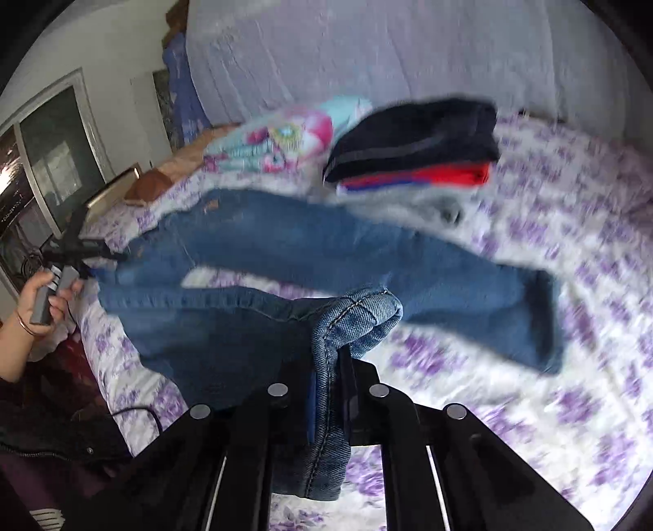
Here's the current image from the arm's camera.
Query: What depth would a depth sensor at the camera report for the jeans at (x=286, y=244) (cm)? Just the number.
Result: 31.4
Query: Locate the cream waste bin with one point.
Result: cream waste bin not visible
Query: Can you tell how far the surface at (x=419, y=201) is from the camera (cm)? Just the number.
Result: 31.6
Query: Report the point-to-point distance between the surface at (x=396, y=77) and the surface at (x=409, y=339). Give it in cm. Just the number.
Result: 79.5
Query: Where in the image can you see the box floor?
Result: not visible
